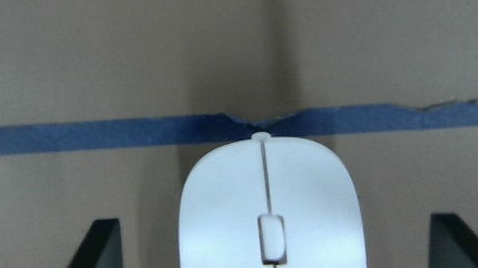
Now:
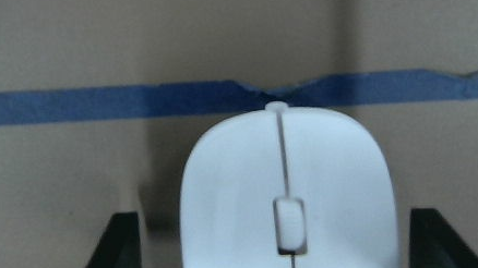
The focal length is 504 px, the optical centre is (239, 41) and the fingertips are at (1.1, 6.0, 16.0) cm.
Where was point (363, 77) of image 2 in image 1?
[335, 111]
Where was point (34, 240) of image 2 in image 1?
[51, 254]
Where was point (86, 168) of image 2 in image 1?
[97, 190]
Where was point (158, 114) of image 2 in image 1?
[160, 143]
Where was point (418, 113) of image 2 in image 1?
[383, 141]
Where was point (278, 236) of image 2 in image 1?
[262, 248]
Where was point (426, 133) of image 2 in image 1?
[390, 158]
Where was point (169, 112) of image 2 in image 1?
[169, 142]
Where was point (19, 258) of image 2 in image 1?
out of view
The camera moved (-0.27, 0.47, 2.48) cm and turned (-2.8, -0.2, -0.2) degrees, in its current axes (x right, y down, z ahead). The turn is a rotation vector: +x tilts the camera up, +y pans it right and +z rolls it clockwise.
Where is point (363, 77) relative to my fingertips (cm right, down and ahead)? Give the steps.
Same point in image 1: (335, 111)
Lens distortion: small
Corrected for the turn = (335, 111) rotated by (2.8, 0.2, 0.2) degrees = (336, 86)
Shift in x = 336 - 363 = -27 px
Pixels from centre = 336 - 239 = 97 px
Depth = (focal length * move right - pixels from centre * move ahead) / shift = (504 * (-0.27) - 97 * 2.48) / (-27) = (-136.08 - 240.56) / (-27) = -376.64 / (-27) = 13.9 cm
Right of the camera = (x - centre x) * depth / focal length = (363 - 239) * 13.9 / 504 = 3.4 cm
Down from the camera = (y - centre y) * depth / focal length = (77 - 41) * 13.9 / 504 = 1.0 cm
Offset = (right, down, depth) - fingertips = (3.4, 1.0, 13.9) - (1.1, 6.0, 16.0) = (2.3, -5.0, -2.1) cm
Between the fingers? no
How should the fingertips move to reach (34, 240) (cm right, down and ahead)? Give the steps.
Same point in image 1: (51, 254)
Lens distortion: small
Corrected for the turn = (51, 254) rotated by (2.8, 0.2, 0.2) degrees = (56, 225)
Shift in x = 56 - 34 = 22 px
Pixels from centre = 56 - 239 = -183 px
Depth = (focal length * move right - pixels from centre * move ahead) / shift = (504 * (-0.27) - (-183) * 2.48) / 22 = (-136.08 - (-453.84)) / 22 = 317.76 / 22 = 14.4 cm
Right of the camera = (x - centre x) * depth / focal length = (34 - 239) * 14.4 / 504 = -5.9 cm
Down from the camera = (y - centre y) * depth / focal length = (240 - 41) * 14.4 / 504 = 5.7 cm
Offset = (right, down, depth) - fingertips = (-5.9, 5.7, 14.4) - (1.1, 6.0, 16.0) = (-7.0, -0.3, -1.6) cm
Between the fingers? no
